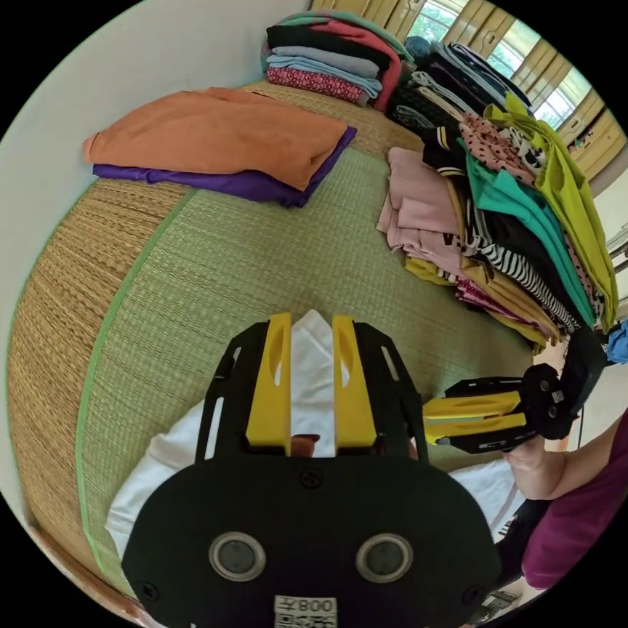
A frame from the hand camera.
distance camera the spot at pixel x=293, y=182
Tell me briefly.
Somewhere near 0.233 metres.
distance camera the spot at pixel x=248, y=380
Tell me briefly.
Somewhere near 0.079 metres.
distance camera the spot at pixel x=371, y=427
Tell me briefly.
Somewhere near 0.063 metres.
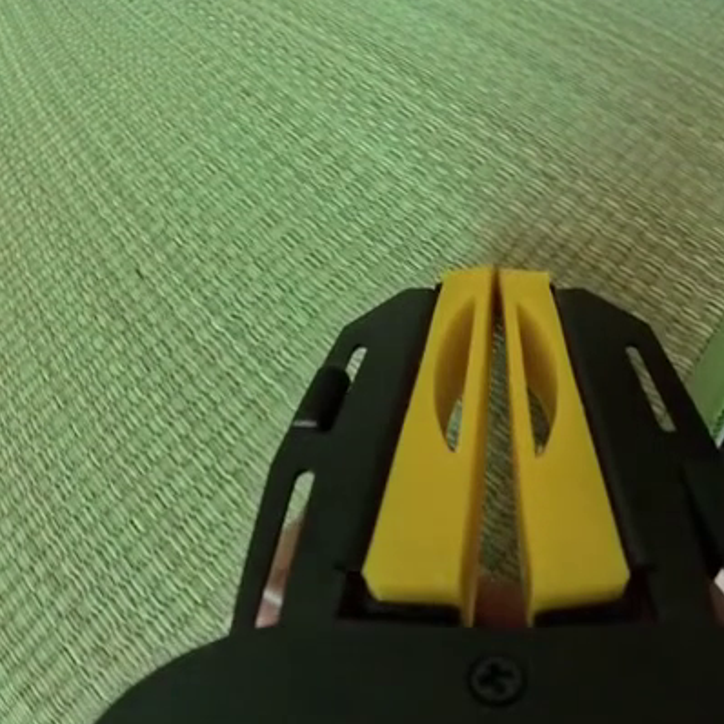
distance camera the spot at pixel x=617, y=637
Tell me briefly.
Somewhere near 0.050 metres.
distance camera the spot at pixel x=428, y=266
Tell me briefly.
Somewhere near 0.213 metres.
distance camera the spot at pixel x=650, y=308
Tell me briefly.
Somewhere near 0.188 metres.
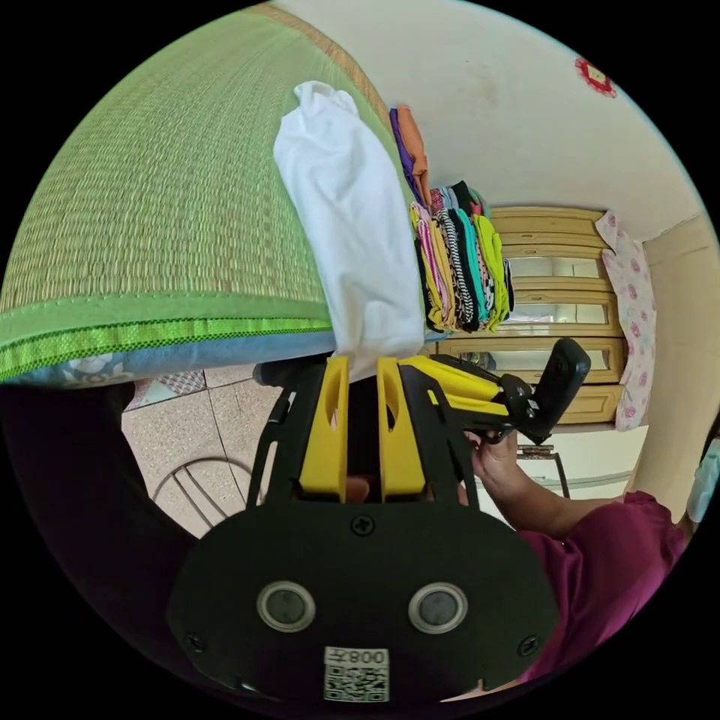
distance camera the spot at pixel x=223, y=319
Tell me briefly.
Somewhere near 0.133 metres.
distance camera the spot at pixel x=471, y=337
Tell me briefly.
Somewhere near 1.862 metres.
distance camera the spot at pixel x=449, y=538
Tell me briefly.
Somewhere near 0.043 metres.
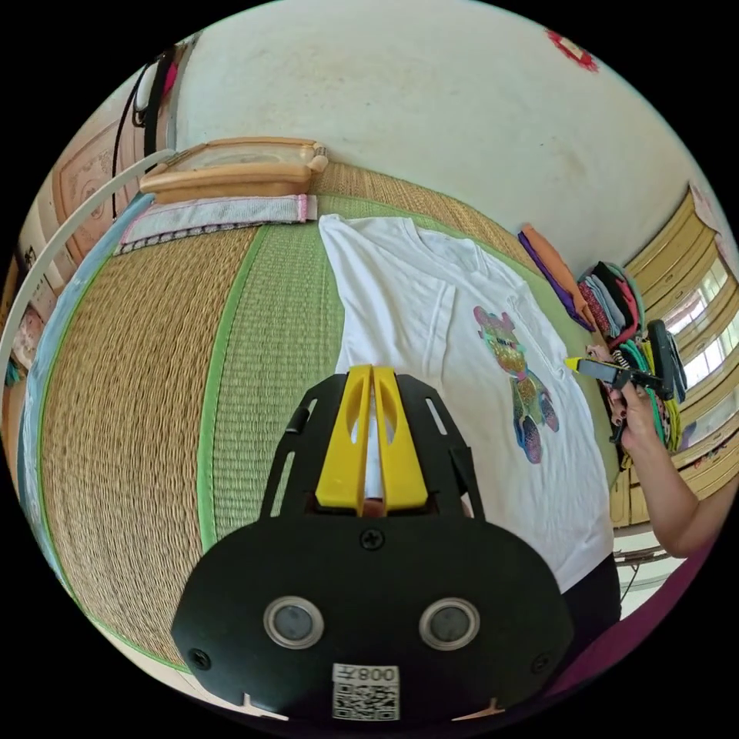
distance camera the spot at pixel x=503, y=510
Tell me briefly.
Somewhere near 0.216 metres.
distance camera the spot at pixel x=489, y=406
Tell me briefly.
Somewhere near 0.276 metres.
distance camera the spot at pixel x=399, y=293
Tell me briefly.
Somewhere near 0.303 metres.
